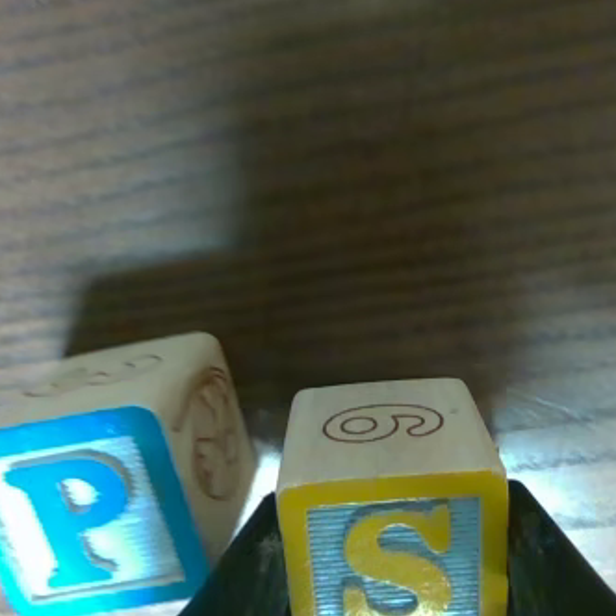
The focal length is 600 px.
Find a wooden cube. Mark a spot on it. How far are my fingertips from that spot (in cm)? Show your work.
Where the fingertips would meet: at (380, 545), depth ≈ 9.5 cm
Wooden cube: at (394, 477), depth ≈ 7.6 cm
Forward = object depth - fingertip depth = 7.6 - 9.5 = -1.9 cm
Right of the fingertips ≈ 0.2 cm
Down from the fingertips ≈ -1.5 cm
Total distance = √(forward² + right² + down²) = √((-1.9)² + 0.2² + (-1.5)²) = 2.4 cm
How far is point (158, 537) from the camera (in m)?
0.079
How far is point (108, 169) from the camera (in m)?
0.095
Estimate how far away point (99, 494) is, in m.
0.077
